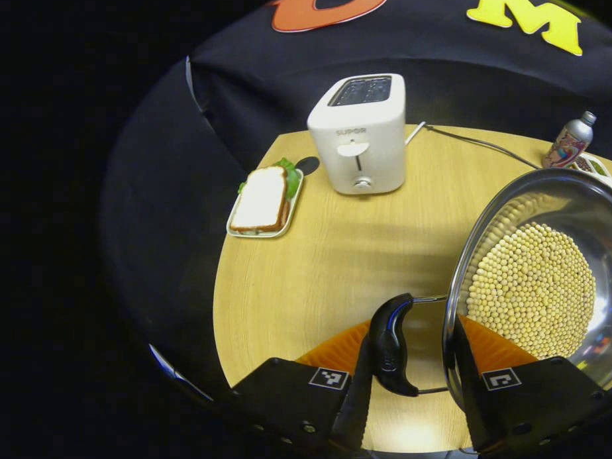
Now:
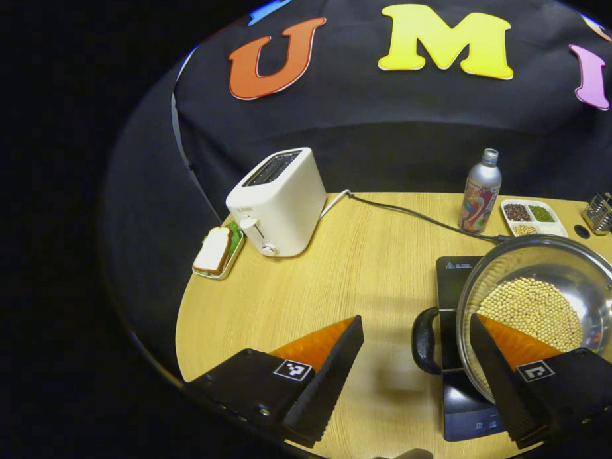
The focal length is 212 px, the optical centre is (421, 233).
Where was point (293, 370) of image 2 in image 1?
on the gripper
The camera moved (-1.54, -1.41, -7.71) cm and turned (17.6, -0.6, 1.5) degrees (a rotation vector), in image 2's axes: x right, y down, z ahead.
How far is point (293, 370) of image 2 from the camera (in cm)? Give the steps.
Match in image 1: it moves with the camera, so can't triangulate
Depth ≈ 6.0 cm
